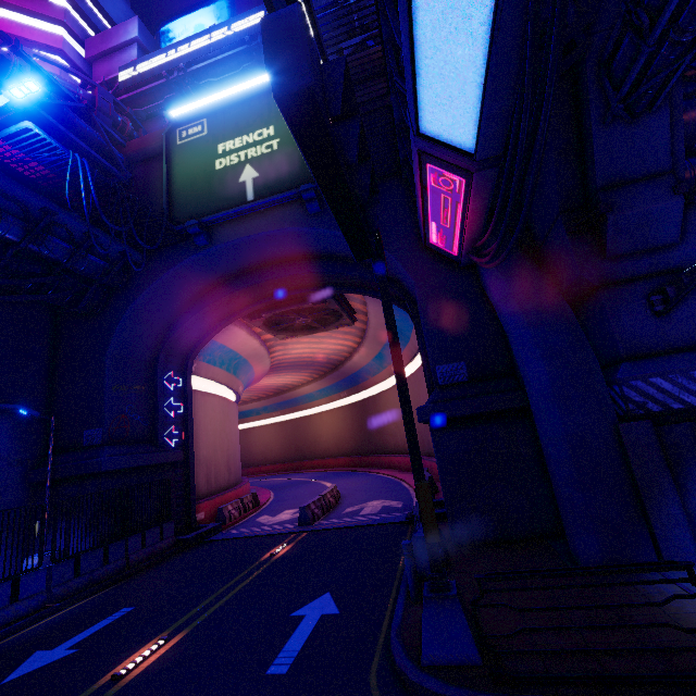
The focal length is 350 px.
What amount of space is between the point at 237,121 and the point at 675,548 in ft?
64.0

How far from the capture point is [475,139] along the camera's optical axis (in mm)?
6699

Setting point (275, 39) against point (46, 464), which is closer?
point (275, 39)

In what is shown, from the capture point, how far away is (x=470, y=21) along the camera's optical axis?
16.1 feet

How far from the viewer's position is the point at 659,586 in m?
6.20

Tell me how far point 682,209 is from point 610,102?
299 cm

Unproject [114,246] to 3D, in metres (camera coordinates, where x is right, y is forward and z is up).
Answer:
(-9.40, 14.02, 4.10)

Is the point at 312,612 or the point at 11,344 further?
the point at 11,344

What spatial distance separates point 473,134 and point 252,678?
10.3 m

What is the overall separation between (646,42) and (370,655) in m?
12.0

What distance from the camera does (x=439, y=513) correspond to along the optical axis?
42.0ft

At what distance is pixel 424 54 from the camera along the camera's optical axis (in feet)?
19.0

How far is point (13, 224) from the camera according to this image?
1135 centimetres

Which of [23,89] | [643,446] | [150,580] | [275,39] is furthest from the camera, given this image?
[150,580]

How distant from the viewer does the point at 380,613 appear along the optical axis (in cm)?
710

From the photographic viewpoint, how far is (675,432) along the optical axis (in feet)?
24.0

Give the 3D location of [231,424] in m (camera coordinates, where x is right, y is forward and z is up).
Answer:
(-8.83, 26.28, -5.79)

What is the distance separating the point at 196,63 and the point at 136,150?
6.84 metres

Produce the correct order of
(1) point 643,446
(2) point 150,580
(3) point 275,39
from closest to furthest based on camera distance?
1. (3) point 275,39
2. (1) point 643,446
3. (2) point 150,580

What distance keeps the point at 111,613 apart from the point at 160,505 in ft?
22.0

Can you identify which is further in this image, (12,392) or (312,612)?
(12,392)

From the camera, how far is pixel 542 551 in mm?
8477

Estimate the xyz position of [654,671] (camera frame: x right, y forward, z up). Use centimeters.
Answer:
(381, 433, -402)
